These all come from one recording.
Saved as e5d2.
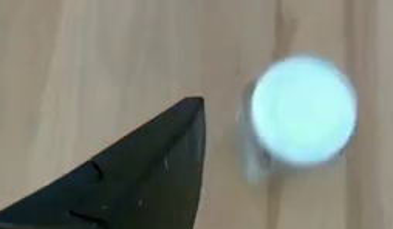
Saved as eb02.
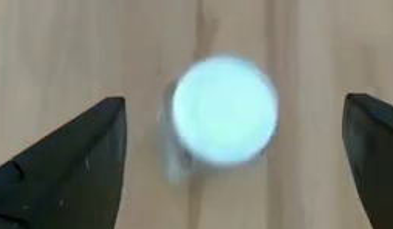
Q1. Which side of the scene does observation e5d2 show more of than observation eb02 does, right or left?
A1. left

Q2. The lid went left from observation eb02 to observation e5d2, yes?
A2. no

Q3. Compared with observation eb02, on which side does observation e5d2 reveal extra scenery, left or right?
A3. left

